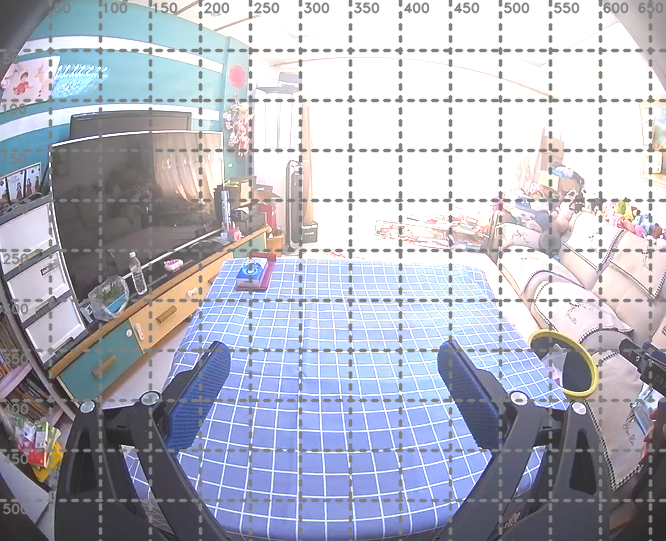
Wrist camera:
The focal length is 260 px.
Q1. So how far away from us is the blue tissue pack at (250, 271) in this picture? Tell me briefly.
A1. Looks like 20.7 inches.

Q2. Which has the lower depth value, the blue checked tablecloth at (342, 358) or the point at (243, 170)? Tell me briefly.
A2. Looks like the blue checked tablecloth at (342, 358).

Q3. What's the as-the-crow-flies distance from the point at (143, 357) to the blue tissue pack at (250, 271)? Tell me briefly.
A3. Estimated: 47.9 inches.

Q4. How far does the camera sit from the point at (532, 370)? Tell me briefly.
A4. Its depth is about 12.0 inches.

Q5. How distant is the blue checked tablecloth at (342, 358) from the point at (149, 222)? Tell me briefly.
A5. I'd say 61.5 inches.

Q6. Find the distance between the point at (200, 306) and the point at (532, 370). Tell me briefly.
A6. Straight line: 24.5 inches.

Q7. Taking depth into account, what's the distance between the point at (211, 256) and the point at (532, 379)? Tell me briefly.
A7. Looks like 68.1 inches.

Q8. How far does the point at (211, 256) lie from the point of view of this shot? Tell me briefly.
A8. It's 62.1 inches away.

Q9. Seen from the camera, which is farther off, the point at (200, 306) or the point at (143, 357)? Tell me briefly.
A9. Probably the point at (143, 357).

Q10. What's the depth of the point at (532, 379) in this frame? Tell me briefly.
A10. Approximately 11.3 inches.

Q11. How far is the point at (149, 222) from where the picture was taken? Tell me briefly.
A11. The camera is 51.2 inches from the point at (149, 222).

